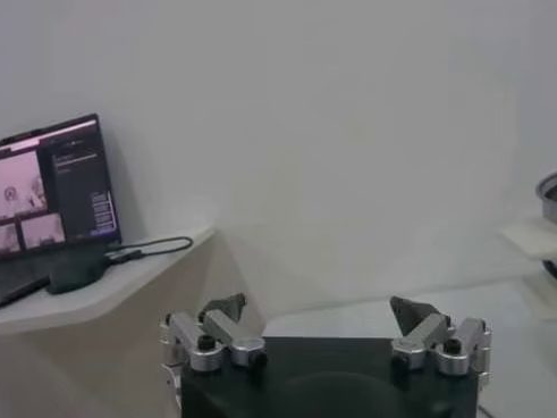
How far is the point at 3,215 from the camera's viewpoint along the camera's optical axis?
798 mm

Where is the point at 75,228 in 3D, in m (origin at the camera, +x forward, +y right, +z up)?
(0.757, -0.397, -0.039)

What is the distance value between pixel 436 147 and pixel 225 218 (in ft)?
1.344

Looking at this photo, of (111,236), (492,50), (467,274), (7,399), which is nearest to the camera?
(492,50)

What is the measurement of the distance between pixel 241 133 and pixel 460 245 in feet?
1.460

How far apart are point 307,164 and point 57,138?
49.3 cm

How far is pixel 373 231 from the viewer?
0.672 metres

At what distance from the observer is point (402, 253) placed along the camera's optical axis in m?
0.666

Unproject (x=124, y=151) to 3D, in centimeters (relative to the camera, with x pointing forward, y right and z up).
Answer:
(76.1, -30.4, 11.3)

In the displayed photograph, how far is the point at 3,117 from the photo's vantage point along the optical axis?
80.9 centimetres

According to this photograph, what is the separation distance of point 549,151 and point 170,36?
0.690 m

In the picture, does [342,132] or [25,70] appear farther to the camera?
[25,70]

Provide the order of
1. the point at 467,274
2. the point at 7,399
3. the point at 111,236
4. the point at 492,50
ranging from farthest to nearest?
the point at 7,399 > the point at 111,236 > the point at 467,274 > the point at 492,50

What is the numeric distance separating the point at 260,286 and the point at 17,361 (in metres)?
0.635

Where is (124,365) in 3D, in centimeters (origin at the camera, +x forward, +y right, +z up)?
(85.2, -34.3, -34.8)

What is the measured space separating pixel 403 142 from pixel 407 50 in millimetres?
151

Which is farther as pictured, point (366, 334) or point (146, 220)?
point (146, 220)

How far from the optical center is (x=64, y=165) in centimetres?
75.5

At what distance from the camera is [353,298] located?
2.301 feet

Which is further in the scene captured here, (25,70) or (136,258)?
(25,70)

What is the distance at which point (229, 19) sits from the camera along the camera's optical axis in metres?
0.668

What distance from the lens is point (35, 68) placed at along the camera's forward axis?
0.773 meters

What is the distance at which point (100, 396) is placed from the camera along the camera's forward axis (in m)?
0.883
